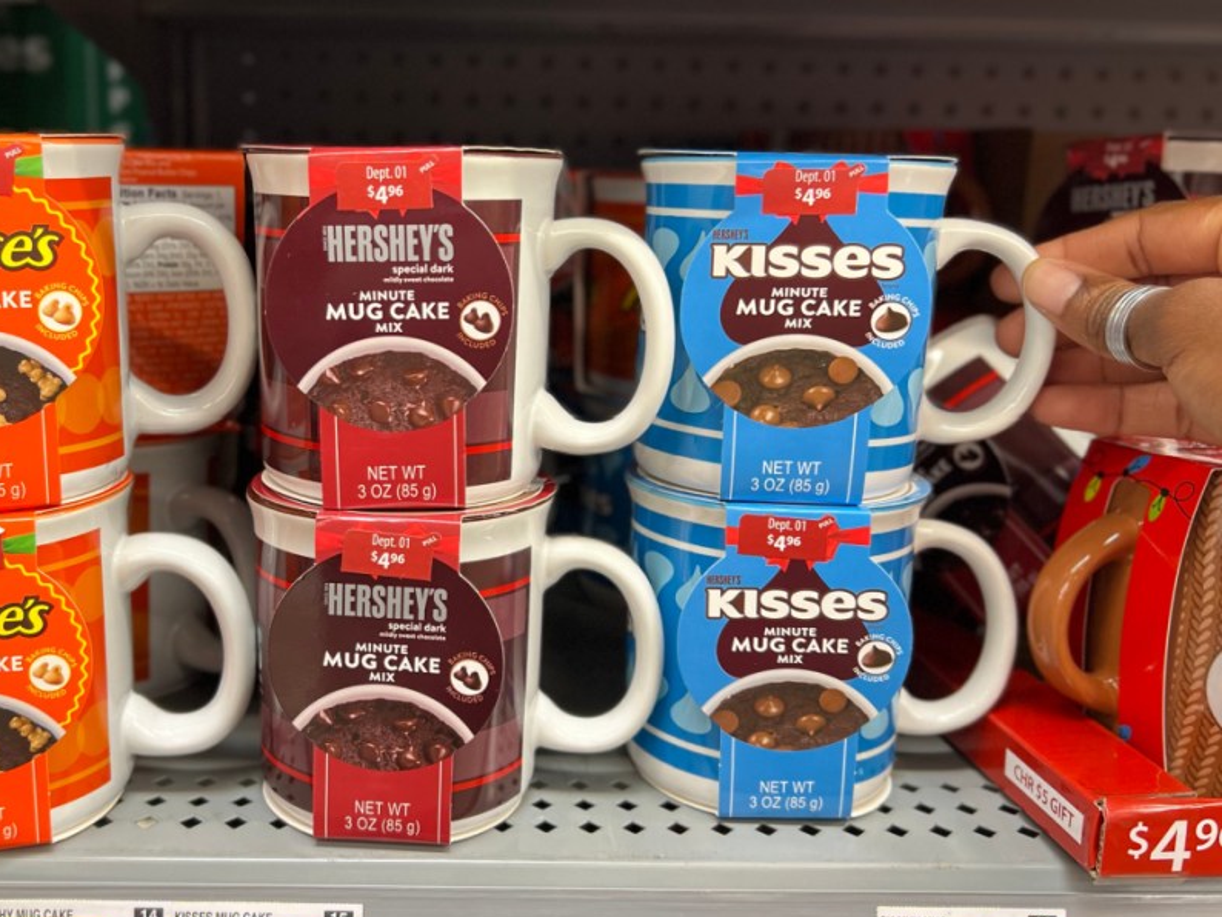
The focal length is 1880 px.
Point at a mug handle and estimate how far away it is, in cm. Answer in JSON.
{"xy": [236, 317], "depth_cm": 52.5}
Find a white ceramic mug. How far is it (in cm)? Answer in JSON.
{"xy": [90, 388], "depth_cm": 50.6}
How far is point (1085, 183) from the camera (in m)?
0.641
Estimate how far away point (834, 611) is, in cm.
52.6
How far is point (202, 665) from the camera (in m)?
0.607
